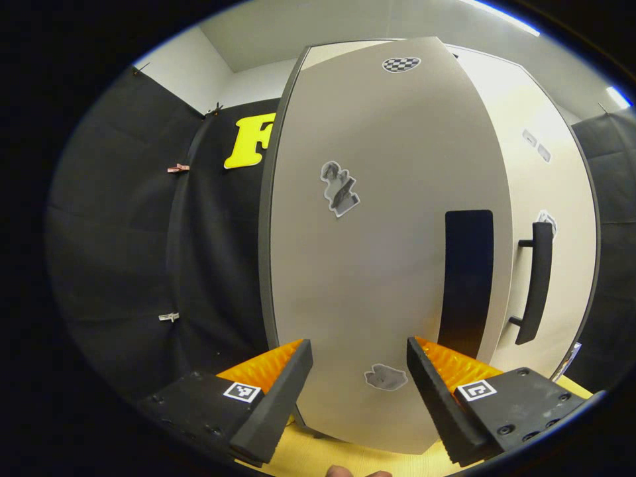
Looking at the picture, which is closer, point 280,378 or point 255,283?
point 280,378

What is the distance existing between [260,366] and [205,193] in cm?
91.0

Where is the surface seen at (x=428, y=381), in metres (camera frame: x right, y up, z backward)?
(0.052, -0.085, -0.074)

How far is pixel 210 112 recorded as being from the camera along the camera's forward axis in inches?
33.99

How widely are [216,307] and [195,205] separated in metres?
0.50

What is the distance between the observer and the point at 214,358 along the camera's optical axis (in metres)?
0.77

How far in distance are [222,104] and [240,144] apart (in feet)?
1.44

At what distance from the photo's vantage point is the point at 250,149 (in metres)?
0.82

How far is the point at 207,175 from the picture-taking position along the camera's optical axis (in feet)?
2.72

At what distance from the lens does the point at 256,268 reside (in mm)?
781

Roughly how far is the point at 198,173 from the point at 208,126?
12.73 inches

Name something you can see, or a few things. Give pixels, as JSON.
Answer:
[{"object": "grey sticker", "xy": [386, 377]}]

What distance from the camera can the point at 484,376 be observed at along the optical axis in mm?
58

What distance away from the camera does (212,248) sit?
31.57 inches

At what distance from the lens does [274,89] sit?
834mm

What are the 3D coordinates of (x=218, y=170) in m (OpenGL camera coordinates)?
(-0.453, 0.334, -0.826)

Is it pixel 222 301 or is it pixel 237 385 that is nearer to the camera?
pixel 237 385

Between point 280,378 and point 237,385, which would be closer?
point 237,385
